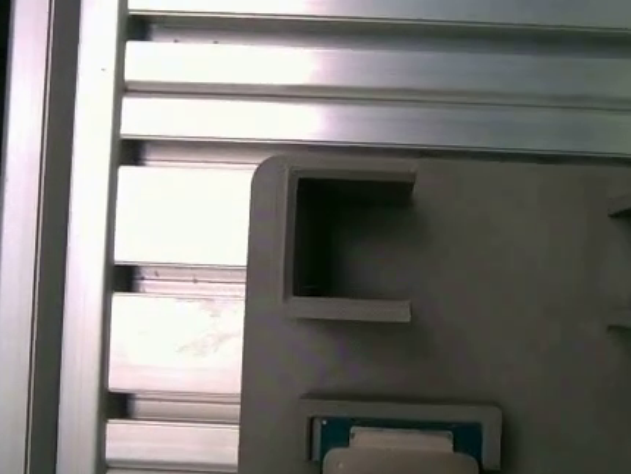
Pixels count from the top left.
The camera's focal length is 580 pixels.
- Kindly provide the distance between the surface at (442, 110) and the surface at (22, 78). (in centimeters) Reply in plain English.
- Best guess: 13.3 cm.
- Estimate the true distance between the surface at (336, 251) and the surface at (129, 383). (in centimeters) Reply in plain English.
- They're about 7.7 cm apart.
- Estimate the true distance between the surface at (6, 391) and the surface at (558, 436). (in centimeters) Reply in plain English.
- My estimate is 17.1 cm.
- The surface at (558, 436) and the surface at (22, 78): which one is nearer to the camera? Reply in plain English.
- The surface at (558, 436), by the look of it.
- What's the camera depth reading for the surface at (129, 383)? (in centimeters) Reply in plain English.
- The surface at (129, 383) sits about 18.5 cm away.
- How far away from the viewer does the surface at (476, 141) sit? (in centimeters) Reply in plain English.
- I'd estimate 18.1 cm.
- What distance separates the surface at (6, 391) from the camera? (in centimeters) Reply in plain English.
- 18.8 cm.
